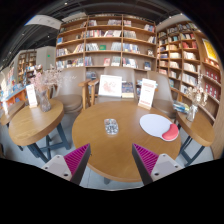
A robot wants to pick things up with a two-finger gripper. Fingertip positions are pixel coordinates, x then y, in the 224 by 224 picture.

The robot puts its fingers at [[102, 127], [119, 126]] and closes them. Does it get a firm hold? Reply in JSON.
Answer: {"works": true}

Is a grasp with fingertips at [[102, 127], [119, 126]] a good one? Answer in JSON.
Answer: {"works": true}

